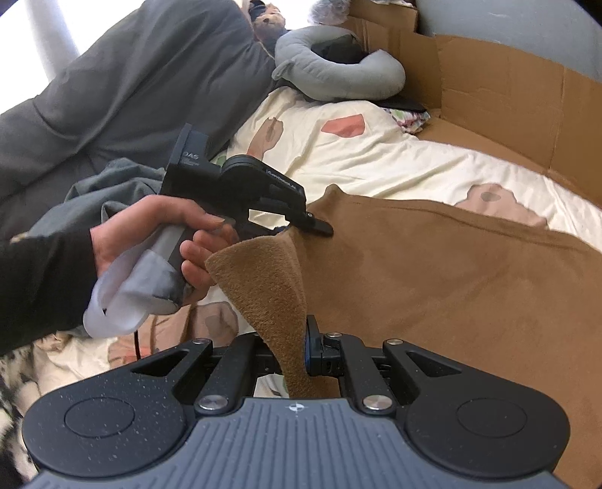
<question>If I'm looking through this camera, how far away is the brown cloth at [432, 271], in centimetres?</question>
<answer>Approx. 26.7 cm</answer>
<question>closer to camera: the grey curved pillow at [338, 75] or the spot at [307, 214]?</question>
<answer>The spot at [307, 214]</answer>
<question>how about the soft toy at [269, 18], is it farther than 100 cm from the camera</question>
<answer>No</answer>
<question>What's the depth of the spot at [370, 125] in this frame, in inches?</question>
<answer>Approx. 17.4 in</answer>
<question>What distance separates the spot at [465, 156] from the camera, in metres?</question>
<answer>Approx. 0.379 m</answer>
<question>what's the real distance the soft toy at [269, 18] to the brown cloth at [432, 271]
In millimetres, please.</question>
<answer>Approx. 648 mm</answer>
